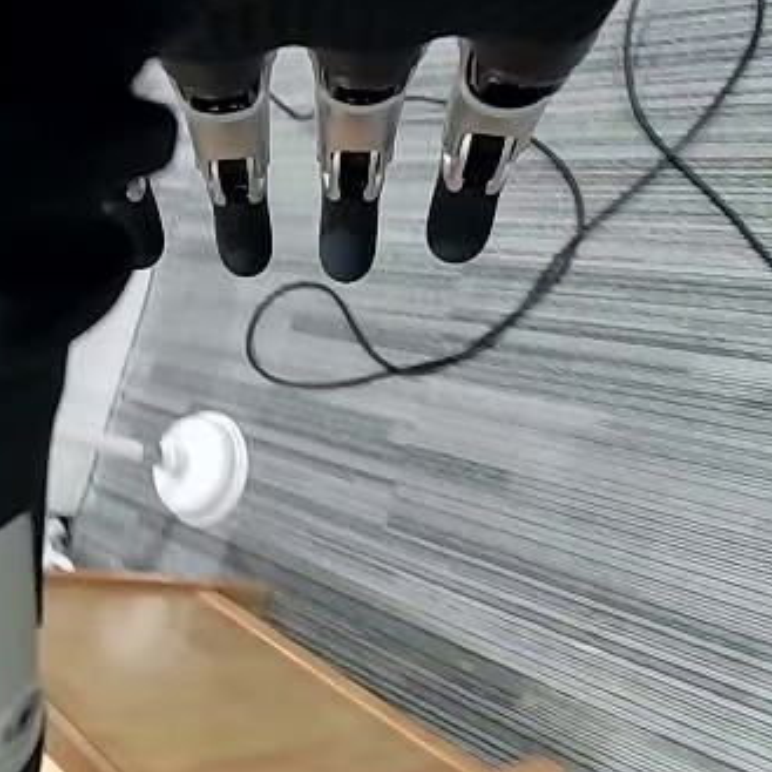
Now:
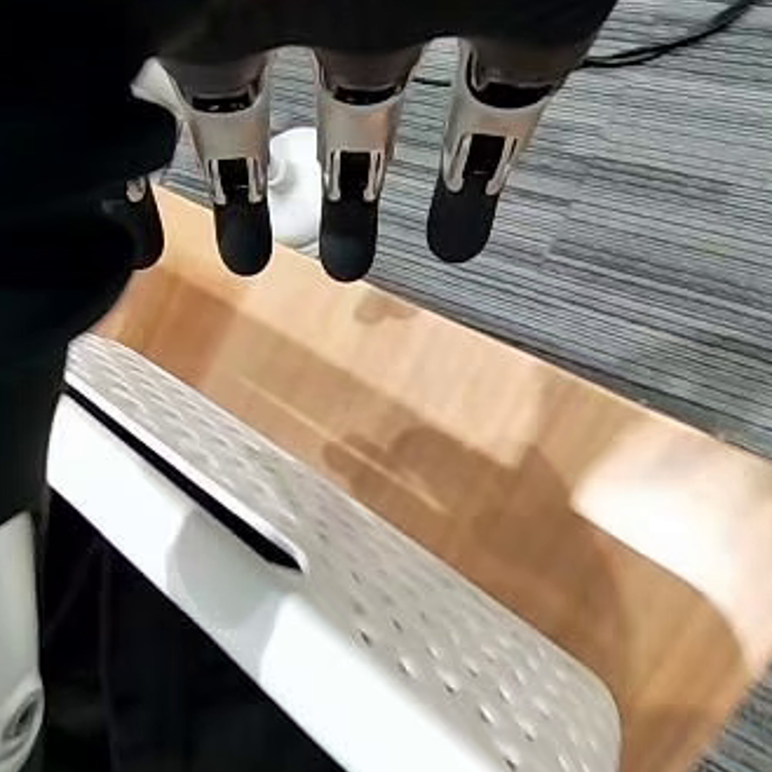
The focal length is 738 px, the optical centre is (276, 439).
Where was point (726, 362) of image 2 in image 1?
[534, 635]
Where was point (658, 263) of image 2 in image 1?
[474, 545]
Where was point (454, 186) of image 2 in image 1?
on the gripper
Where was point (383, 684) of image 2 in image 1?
out of view
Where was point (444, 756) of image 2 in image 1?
out of view
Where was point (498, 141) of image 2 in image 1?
on the gripper
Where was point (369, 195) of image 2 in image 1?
on the gripper
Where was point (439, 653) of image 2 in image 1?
out of view
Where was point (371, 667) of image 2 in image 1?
out of view
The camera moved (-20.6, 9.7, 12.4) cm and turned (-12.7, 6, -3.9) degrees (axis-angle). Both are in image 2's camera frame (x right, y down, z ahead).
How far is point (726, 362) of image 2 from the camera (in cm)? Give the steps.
Same point in image 1: (534, 635)
Lens distortion: small
Without the rotation = (534, 635) rotated by (12.7, -6, 3.9) degrees = (435, 477)
Parallax in x = 435 - 726 = -291 px
Pixels from centre = 435 - 276 = 159 px
Depth = (focal length × move right - pixels from centre × move ahead) / parallax = (738 × (-20.6) - 159 × 12.4) / (-291) = (-15202.8 - 1971.6) / (-291) = -17174.4 / (-291) = 59.0 cm
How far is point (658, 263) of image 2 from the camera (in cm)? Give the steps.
Same point in image 1: (474, 545)
Lens distortion: small
Without the rotation = (474, 545) rotated by (12.7, -6, 3.9) degrees = (390, 390)
Parallax in x = 390 - 658 = -268 px
Pixels from centre = 390 - 276 = 114 px
Depth = (focal length × move right - pixels from centre × move ahead) / parallax = (738 × (-20.6) - 114 × 12.4) / (-268) = (-15202.8 - 1413.6) / (-268) = -16616.4 / (-268) = 62.0 cm
